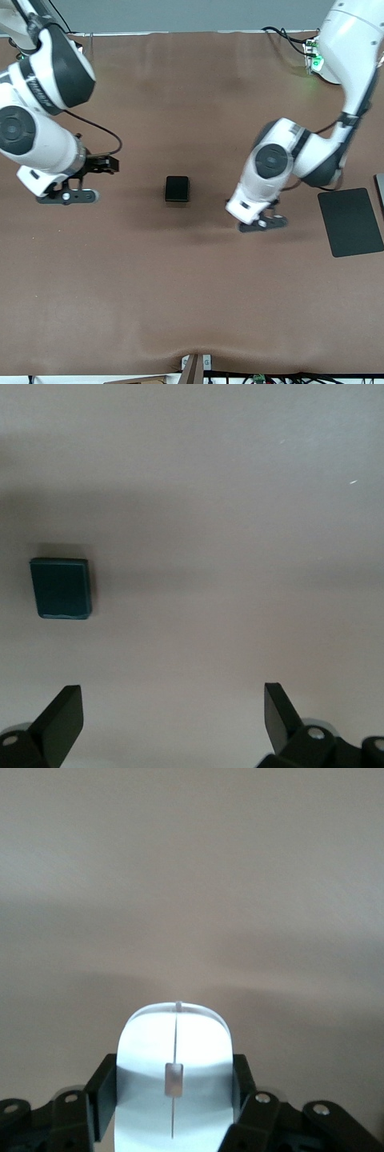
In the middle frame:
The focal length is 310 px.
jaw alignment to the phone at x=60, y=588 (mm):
left by 160 and up by 18
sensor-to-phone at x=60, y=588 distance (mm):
400
